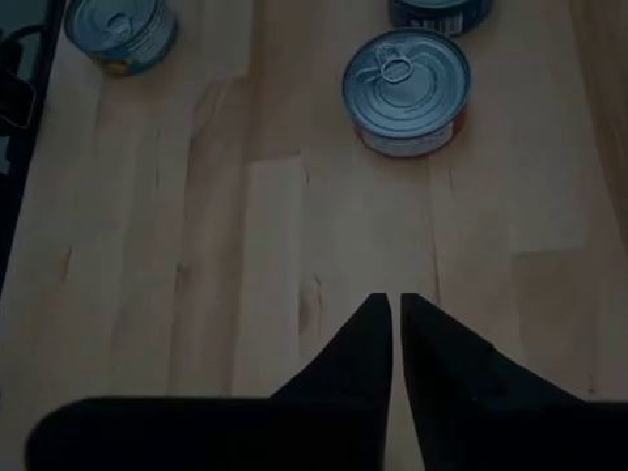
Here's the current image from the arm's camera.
1. Tell me if the can at 408,71 would slide into a 0.05 m opening without touching the sides. True or false?
false
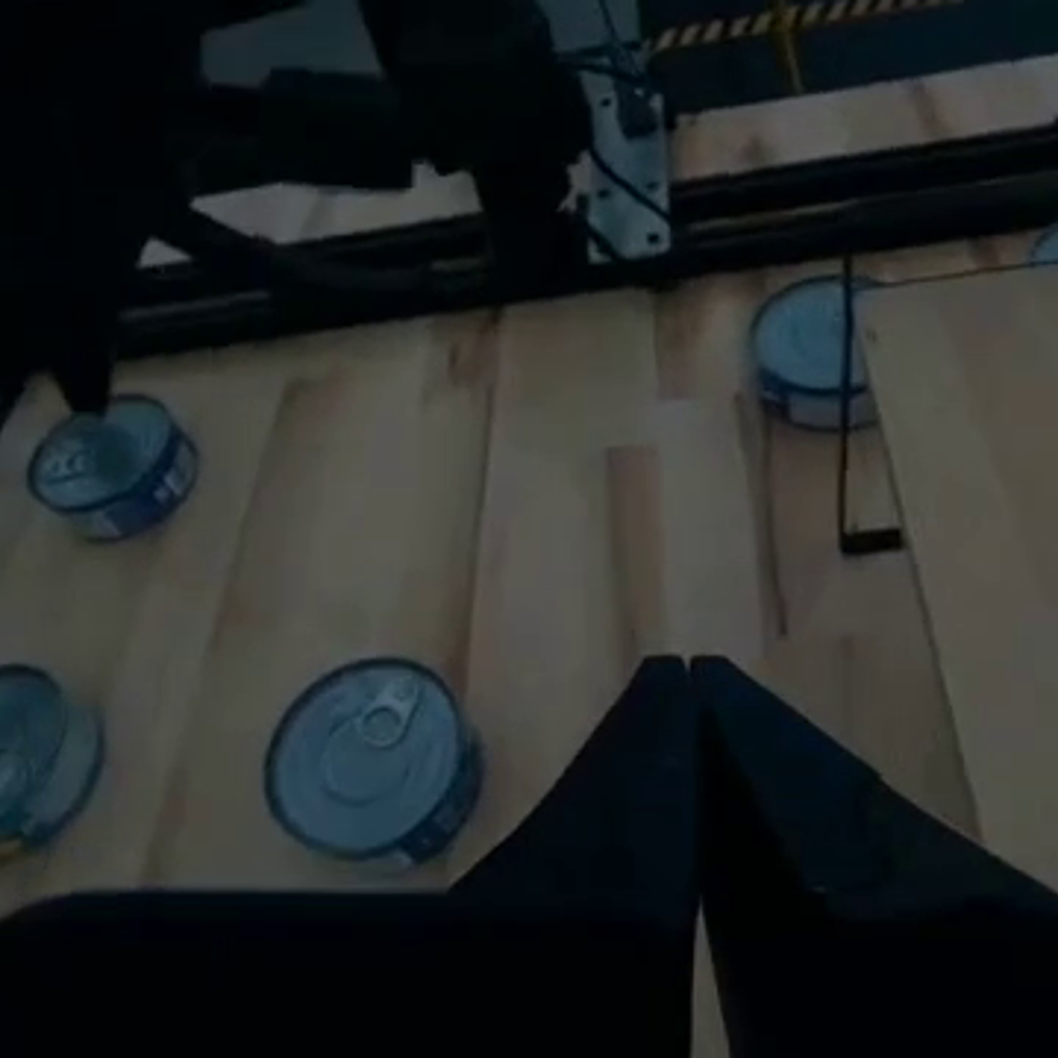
2. Tell me if the blue tin at 113,465 would slide into a 0.04 m opening without touching the sides. True or false?
false
